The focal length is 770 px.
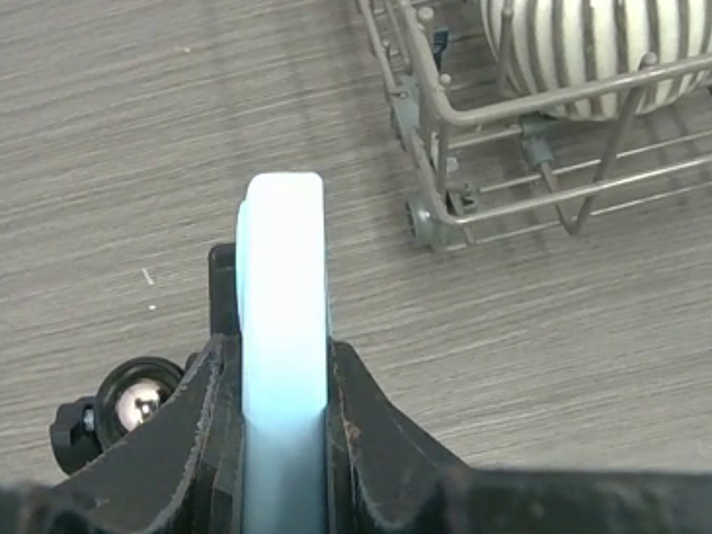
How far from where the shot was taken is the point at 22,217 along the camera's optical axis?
1.346 feet

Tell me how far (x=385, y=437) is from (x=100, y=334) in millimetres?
317

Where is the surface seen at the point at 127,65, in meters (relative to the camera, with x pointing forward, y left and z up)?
(0.444, 0.135, 0.120)

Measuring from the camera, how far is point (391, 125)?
1.363 ft

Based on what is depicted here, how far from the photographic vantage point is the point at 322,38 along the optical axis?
0.441 metres

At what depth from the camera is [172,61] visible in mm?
443

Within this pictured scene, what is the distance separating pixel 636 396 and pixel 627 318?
1.45 inches

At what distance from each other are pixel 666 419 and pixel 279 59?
0.275 m

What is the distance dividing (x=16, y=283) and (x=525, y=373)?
0.264 meters

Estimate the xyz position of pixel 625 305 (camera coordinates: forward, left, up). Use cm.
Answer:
(36.9, -12.6, -1.8)

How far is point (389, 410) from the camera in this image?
0.345 feet

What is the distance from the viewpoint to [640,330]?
364 millimetres

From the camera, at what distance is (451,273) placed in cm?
38.1

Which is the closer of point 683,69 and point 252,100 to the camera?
point 683,69

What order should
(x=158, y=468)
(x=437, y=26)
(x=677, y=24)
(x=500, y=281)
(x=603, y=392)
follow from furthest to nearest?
(x=437, y=26) → (x=500, y=281) → (x=603, y=392) → (x=677, y=24) → (x=158, y=468)

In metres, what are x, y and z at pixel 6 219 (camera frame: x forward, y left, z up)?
(0.411, 0.194, 0.026)

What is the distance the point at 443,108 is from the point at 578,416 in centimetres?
18.4

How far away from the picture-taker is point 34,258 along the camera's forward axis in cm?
40.1

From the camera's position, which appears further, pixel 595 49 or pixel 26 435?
pixel 26 435

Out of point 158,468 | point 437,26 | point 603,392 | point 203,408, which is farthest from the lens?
point 437,26

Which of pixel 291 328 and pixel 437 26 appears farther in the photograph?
pixel 437 26

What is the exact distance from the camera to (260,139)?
41.8cm
